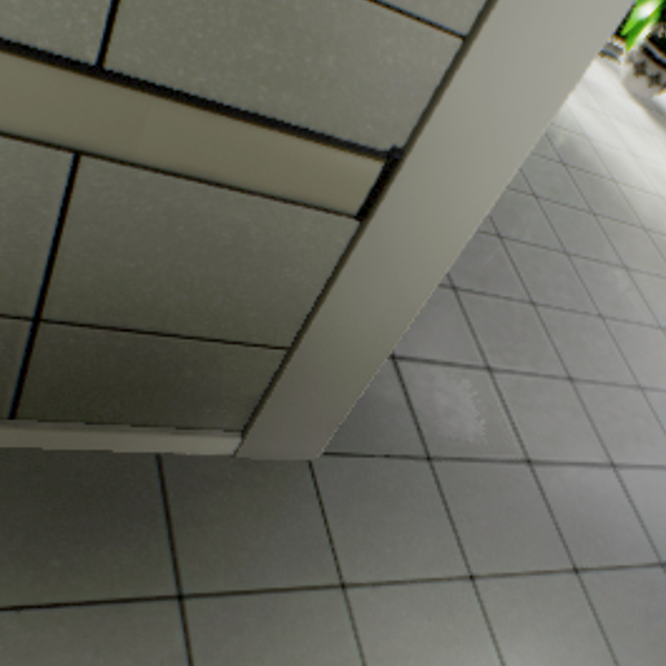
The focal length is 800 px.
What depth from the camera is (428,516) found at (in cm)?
277

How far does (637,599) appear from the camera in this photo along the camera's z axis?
2898 millimetres

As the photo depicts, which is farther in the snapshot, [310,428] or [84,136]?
[310,428]

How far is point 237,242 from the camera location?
6.52 ft

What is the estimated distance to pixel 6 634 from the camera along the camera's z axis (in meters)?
1.98

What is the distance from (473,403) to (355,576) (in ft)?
3.58

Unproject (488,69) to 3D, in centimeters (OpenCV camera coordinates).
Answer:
(34, -54, 174)

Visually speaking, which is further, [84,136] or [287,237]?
[287,237]

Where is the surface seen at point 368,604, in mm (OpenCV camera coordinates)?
(117, 847, 2416)

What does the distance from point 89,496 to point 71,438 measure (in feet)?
0.56

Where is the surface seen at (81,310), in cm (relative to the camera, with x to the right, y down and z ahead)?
(-58, -4, 204)

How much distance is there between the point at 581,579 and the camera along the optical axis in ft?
9.36

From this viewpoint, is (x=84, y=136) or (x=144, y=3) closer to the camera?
(x=144, y=3)

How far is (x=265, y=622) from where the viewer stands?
2.25 meters

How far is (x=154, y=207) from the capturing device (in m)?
1.87

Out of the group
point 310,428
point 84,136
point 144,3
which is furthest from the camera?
point 310,428

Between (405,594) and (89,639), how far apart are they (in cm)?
96

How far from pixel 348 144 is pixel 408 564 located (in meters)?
1.42

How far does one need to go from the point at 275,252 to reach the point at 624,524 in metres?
2.03

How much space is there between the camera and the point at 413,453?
2.95 metres

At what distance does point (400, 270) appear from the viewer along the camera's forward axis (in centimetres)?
213

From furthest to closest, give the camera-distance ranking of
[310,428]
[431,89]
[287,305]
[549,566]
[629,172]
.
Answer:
[629,172] → [549,566] → [310,428] → [287,305] → [431,89]

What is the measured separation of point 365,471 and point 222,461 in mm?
512
